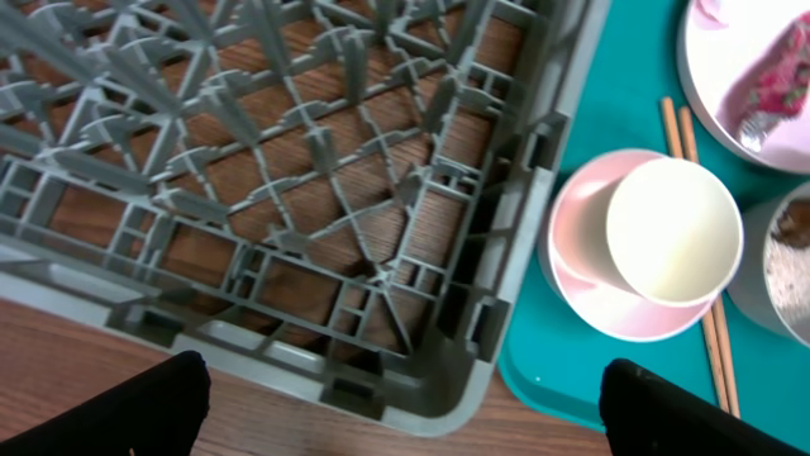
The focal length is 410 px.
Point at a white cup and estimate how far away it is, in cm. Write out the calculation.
Pixel: (656, 232)
Edges: (637, 293), (682, 160)
Size in the image = √((682 − 637)² + (293 − 160)²) = 140 px
Physical size ≈ 7.4 cm
Depth = focal length × physical size ÷ size in the image = 410 × 7.4 ÷ 140 = 21.7 cm
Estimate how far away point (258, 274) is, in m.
0.263
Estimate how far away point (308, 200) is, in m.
0.279
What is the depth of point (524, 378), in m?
0.287
